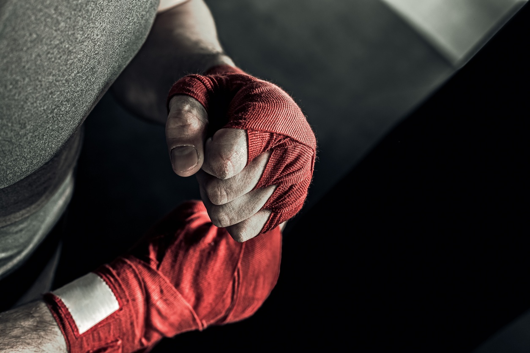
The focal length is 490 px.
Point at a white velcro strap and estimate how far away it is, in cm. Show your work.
Pixel: (88, 300)
Endpoints: (60, 287), (113, 312)
Span in pixels = √((113 − 60)² + (312 − 287)²) = 59 px
Real span ≈ 5.0 cm
Distance from the camera = focal length × real span / span in pixels = 490 × 5.0 / 59 = 41.5 cm
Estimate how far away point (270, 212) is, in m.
0.375
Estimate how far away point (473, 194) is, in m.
0.379
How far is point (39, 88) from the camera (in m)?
0.306
